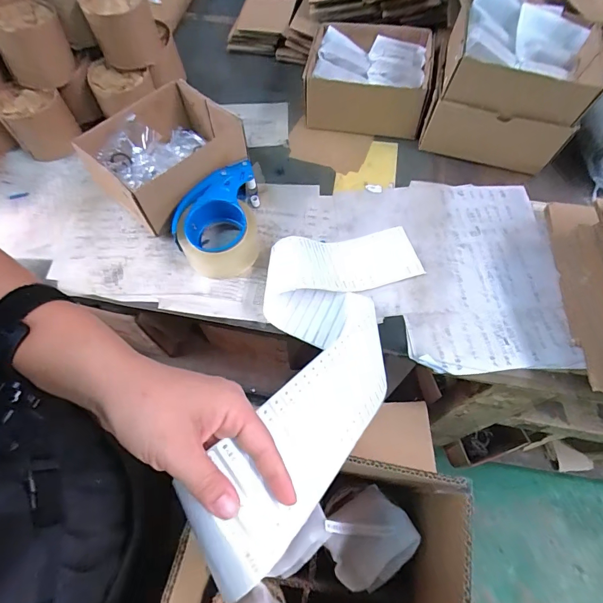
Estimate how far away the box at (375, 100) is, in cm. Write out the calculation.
Opposite edges: (303, 78), (431, 78)
Actual size ≈ 21.3 cm
Size in the image = 431 − 303 = 128 px
Focal length ≈ 390 px
Distance = focal length × actual size ÷ size in the image = 390 × 21.3 ÷ 128 = 64.9 cm
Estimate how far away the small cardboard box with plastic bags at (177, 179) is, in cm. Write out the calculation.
Opposite edges: (109, 195), (215, 103)
Actual size ≈ 20.5 cm
Size in the image = √((215 − 109)² + (195 − 103)²) = 140 px
Distance = focal length × actual size ÷ size in the image = 390 × 20.5 ÷ 140 = 57.1 cm
